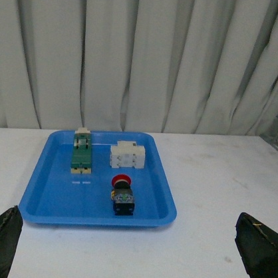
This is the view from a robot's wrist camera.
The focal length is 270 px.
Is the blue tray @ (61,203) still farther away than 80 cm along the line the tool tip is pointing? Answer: No
